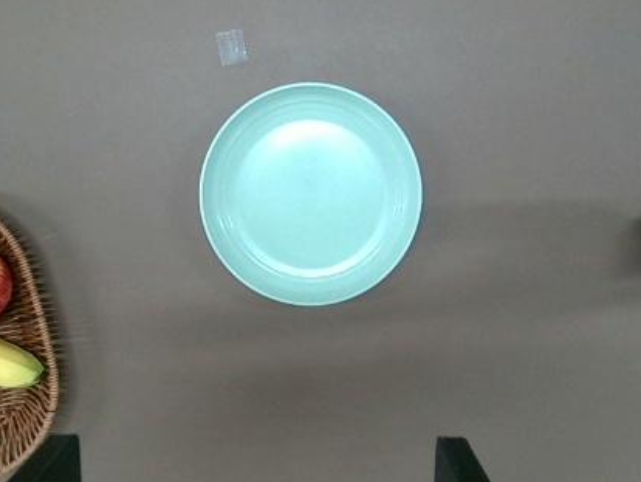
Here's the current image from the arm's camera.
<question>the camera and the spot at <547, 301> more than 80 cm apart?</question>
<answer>no</answer>
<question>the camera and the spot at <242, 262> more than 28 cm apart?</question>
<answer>yes</answer>
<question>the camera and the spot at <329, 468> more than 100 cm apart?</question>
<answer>no</answer>
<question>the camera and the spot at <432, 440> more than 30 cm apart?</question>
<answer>yes</answer>
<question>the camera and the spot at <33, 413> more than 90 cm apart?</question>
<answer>no</answer>
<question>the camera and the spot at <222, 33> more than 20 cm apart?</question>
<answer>yes</answer>
